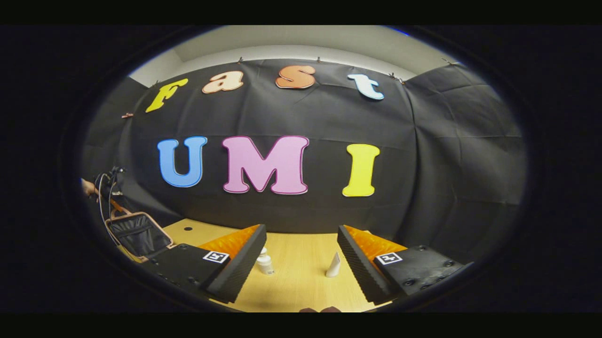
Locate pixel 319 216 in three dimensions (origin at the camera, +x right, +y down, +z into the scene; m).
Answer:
(0.087, 0.196, 0.657)

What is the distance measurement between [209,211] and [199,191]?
13.0cm

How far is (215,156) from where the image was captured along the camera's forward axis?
56.6cm

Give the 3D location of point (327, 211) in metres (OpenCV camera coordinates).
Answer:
(0.124, 0.165, 0.653)

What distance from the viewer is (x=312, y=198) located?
635 millimetres

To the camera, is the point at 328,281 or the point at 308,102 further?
the point at 308,102

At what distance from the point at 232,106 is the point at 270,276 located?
82.9 cm

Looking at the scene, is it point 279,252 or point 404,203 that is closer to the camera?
point 279,252

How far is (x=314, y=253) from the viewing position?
53.9cm

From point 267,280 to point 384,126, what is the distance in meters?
0.929

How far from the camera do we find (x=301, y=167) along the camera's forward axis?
60.4cm

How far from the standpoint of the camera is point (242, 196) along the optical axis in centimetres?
61.5

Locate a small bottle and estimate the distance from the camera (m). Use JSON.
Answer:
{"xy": [265, 262], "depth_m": 0.354}

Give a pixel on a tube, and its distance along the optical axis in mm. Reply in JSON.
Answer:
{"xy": [334, 266], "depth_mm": 349}

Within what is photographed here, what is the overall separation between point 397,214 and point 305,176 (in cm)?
62.5

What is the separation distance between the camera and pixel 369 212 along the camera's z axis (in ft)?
2.200

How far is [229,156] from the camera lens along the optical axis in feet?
1.875

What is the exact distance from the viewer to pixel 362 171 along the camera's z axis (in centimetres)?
62.4

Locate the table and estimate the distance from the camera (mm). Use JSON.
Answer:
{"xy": [296, 282], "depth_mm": 348}
